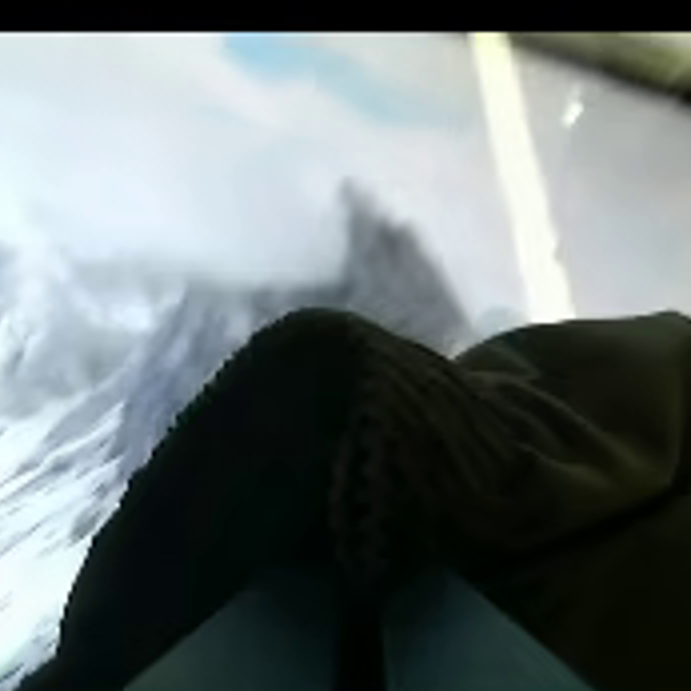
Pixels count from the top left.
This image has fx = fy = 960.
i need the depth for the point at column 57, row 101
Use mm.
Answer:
~734 millimetres
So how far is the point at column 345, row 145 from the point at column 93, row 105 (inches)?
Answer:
~8.4 inches
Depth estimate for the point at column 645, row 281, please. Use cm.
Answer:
~89.3 centimetres
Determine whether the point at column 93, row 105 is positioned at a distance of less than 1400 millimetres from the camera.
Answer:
Yes
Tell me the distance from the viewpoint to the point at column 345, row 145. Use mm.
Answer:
~836 millimetres
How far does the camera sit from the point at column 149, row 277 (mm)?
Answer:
~707 millimetres
